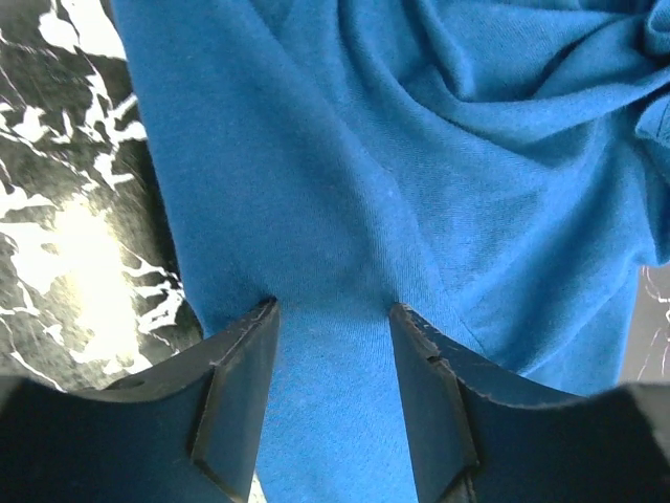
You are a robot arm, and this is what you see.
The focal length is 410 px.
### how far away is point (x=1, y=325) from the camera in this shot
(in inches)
4.8

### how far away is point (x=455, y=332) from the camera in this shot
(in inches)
6.8

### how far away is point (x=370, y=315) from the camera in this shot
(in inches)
6.1

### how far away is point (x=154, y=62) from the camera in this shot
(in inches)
4.4

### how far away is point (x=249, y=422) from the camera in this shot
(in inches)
4.2

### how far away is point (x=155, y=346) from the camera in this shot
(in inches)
5.6

